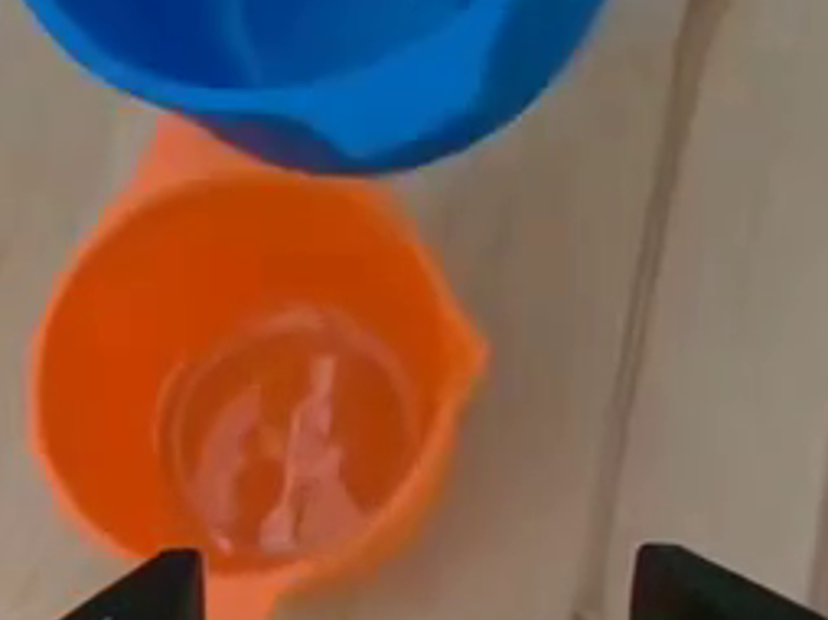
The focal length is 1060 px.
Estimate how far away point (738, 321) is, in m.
0.237
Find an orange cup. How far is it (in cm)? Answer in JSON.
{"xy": [259, 354], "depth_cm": 24.8}
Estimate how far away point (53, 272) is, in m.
0.270
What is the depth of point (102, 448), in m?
0.218
